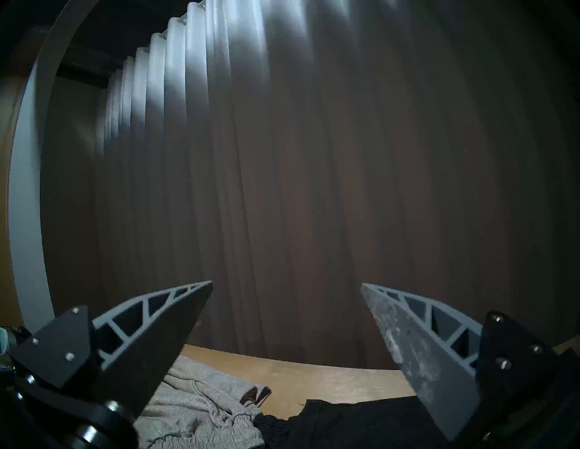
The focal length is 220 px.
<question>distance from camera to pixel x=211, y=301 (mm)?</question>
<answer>1180</answer>
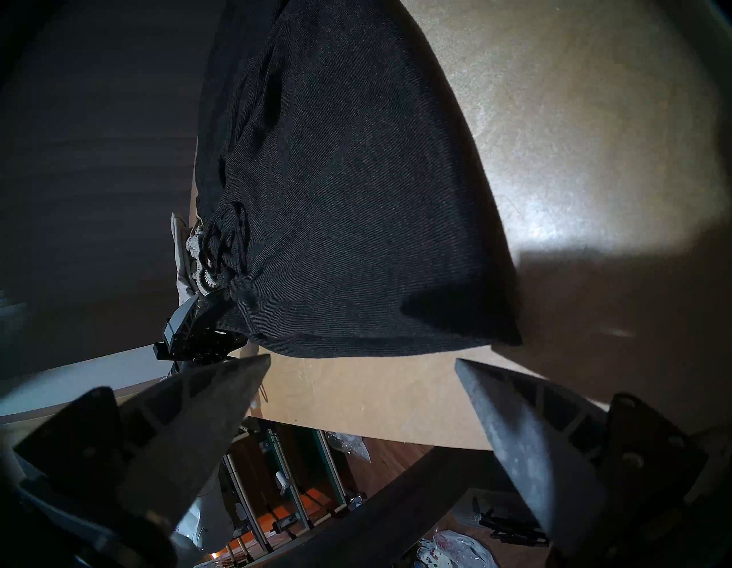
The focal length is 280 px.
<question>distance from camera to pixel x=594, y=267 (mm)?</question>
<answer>90</answer>
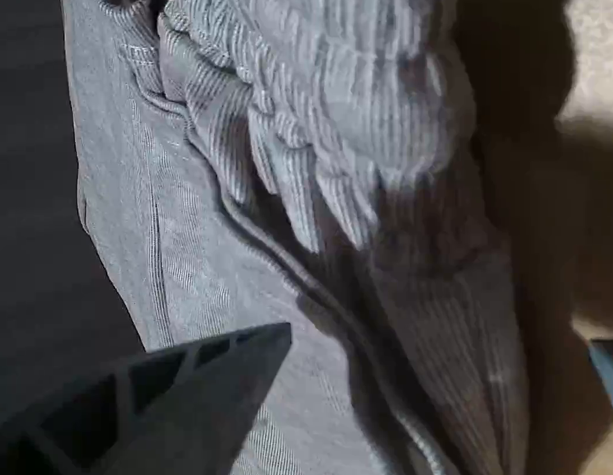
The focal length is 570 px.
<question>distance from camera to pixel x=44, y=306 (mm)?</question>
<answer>1481</answer>
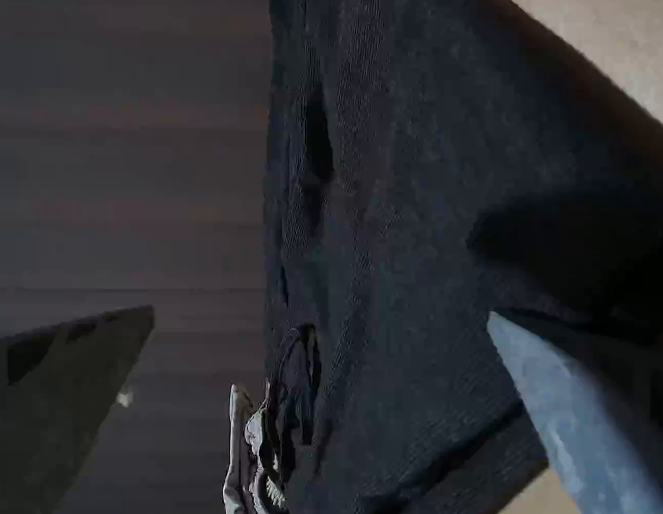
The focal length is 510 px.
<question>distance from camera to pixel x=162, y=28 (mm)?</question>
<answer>969</answer>
